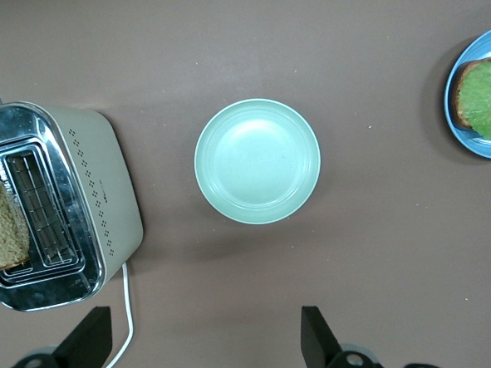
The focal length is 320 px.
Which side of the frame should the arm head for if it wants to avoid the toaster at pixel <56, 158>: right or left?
right
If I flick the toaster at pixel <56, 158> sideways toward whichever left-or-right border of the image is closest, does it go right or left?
left
